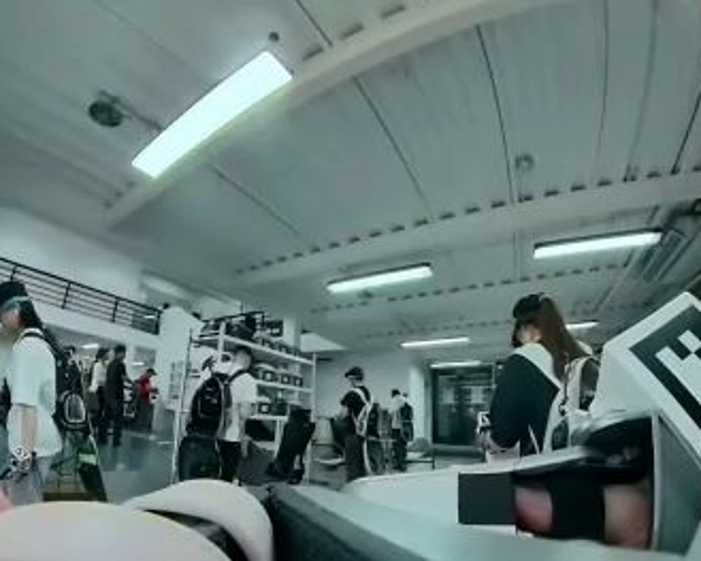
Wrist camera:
far object the point at column 503, row 284 vs the point at column 77, row 73 = the point at column 503, row 284
the point at column 88, row 45/the point at column 297, row 417 farther from lens = the point at column 297, row 417
range the point at column 77, row 73 to the point at column 459, row 101 = 2.41 m
